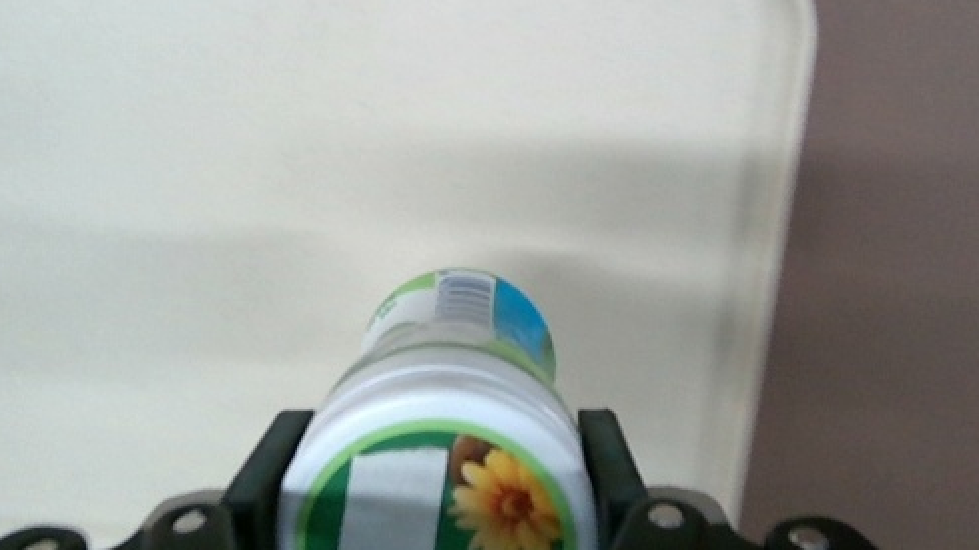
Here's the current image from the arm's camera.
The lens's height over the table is 27.9 cm.
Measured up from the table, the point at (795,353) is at 0.0 cm.
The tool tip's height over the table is 13.8 cm.
